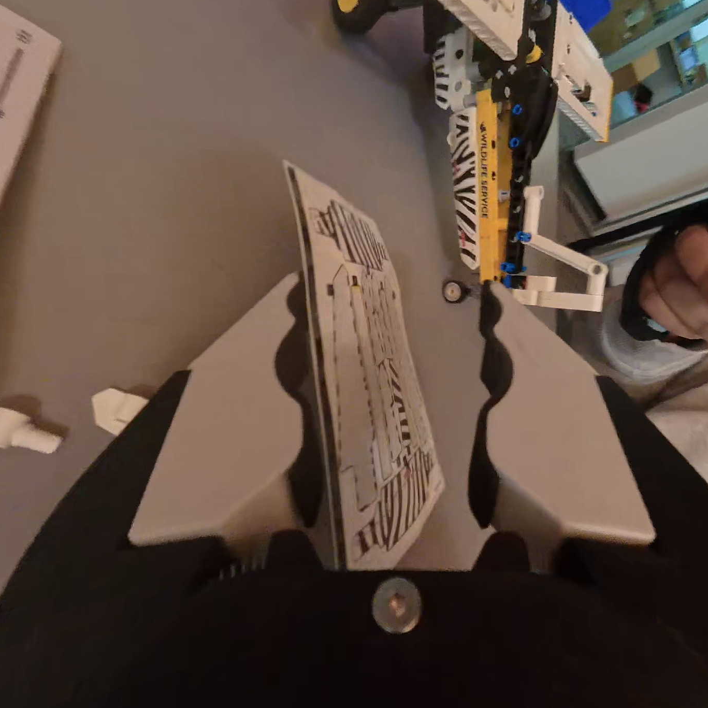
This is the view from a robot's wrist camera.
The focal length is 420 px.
> How far is the zebra-striped paper sticker sheet at x=372, y=366 from me, looking through this camera in mm? Tell me briefly.
180 millimeters.
> How far is point x=352, y=171 from me, looking through this camera in mm? Tell me briefly.
217 millimeters.
> How far is point x=602, y=472 from me, looking through this camera in mm? Tell me briefly.
67 millimeters.
> How far is the grey table at x=149, y=39 from me, looking through this camera in mm? Tell me briefly.
155 millimeters.
> How far is point x=329, y=258 from me, looking through this camera in mm? Tell me briefly.
159 millimeters.
> How far is point x=295, y=92 from me, looking through this camera in mm? Tell me briefly.
198 millimeters.
